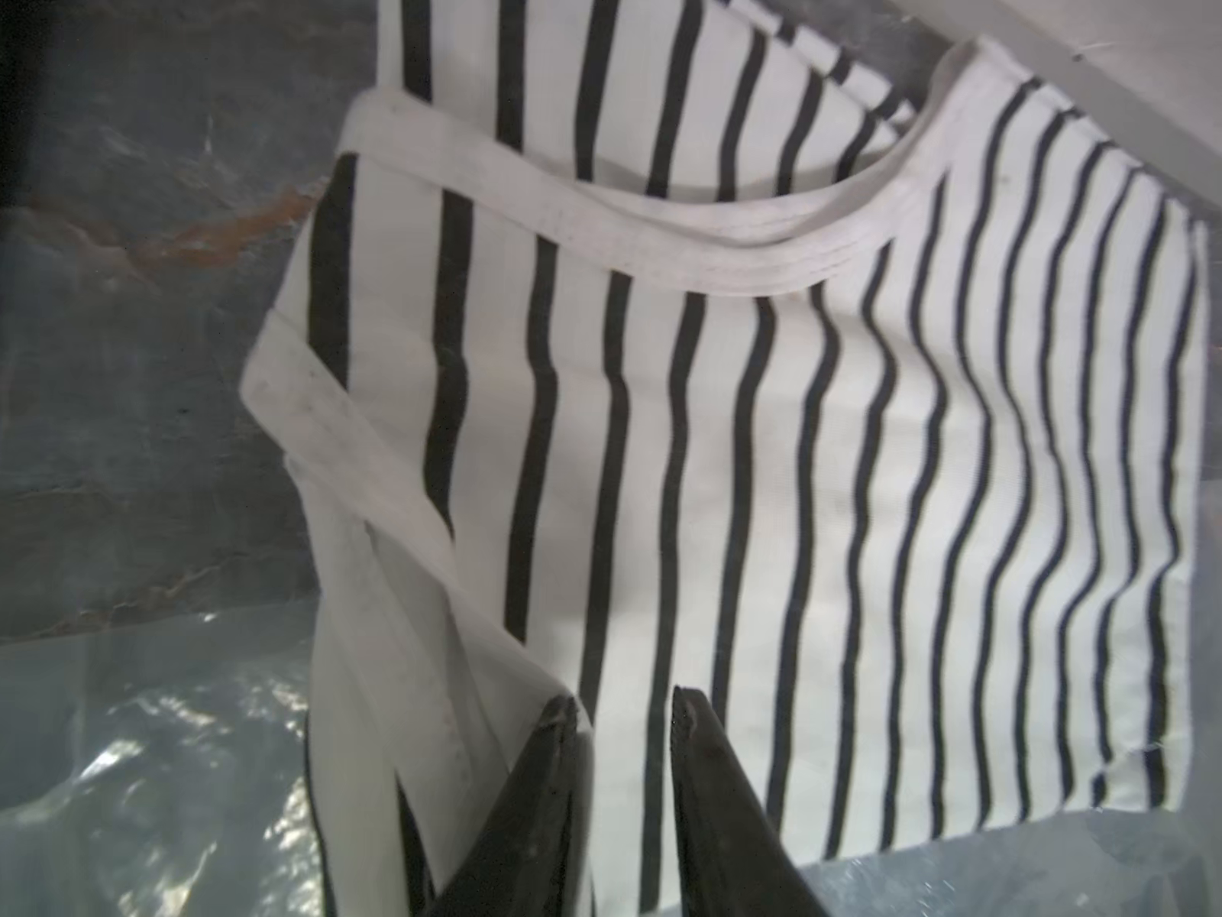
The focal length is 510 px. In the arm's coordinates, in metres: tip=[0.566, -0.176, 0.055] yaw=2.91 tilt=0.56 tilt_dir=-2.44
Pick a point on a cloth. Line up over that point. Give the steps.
Cloth: at (767, 477)
Where the gripper would land: (587, 678)
Offset right in the picture ≈ 0.046 m
Offset up in the picture ≈ 0.043 m
Picture right, in the arm's axes = (cos(yaw), sin(yaw)) = (cos(2.91), sin(2.91)) = (-0.973, 0.230)
Picture up, in the arm's axes = (-sin(yaw), cos(yaw)) = (-0.230, -0.973)
Move = offset right × picture right + offset up × picture up = 0.046 × (-0.973, 0.230) + 0.043 × (-0.230, -0.973) = (-0.055, -0.031) m
Target = tip + move = (0.566, -0.176) + (-0.055, -0.031) = (0.511, -0.207) m
Length of the move = √((-0.055)² + (-0.031)²) = 0.063 m
Lined up to begin with (within 0.02 m)? 0.063 ≥ 0.02, so no
